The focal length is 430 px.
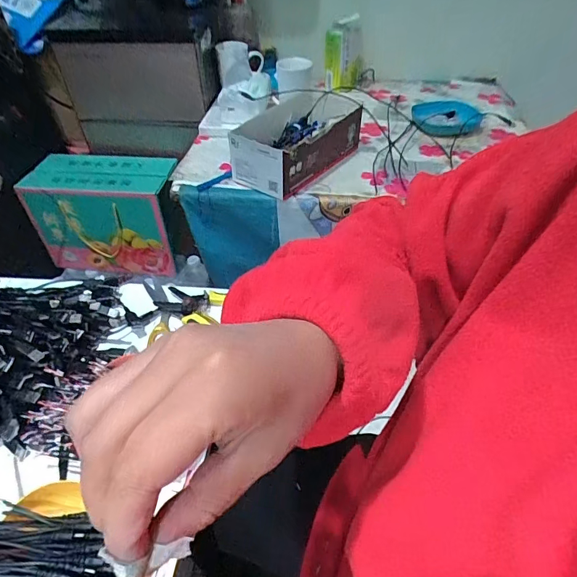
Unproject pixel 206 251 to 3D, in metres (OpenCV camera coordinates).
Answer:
(-0.171, -0.077, 0.894)

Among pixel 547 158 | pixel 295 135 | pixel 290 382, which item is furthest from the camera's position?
pixel 295 135

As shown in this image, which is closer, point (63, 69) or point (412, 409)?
point (412, 409)

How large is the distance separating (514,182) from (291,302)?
5.94 inches

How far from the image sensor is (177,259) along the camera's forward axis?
3.616ft

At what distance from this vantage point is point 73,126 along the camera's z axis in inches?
39.79

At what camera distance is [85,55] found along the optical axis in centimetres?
84.8

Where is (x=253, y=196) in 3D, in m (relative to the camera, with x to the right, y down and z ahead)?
(-0.063, -0.164, 0.760)

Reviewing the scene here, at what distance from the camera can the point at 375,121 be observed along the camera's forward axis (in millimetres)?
905

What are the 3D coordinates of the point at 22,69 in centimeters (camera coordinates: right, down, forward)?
(-55.5, -45.8, 89.0)

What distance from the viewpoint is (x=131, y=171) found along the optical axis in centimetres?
94.9

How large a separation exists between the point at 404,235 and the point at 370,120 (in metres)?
0.666

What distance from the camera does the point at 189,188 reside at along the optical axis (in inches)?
30.41

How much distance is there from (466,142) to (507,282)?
762mm

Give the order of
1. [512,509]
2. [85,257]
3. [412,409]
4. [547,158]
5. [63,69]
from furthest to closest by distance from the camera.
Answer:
[85,257], [63,69], [412,409], [547,158], [512,509]

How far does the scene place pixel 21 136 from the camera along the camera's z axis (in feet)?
3.156

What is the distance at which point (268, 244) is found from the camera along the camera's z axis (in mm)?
841

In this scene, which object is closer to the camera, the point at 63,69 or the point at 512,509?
the point at 512,509

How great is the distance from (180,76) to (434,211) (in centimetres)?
74.3

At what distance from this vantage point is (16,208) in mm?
957

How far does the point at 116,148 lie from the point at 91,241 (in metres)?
0.240

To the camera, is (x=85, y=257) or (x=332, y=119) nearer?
(x=332, y=119)

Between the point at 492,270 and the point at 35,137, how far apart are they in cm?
106.8
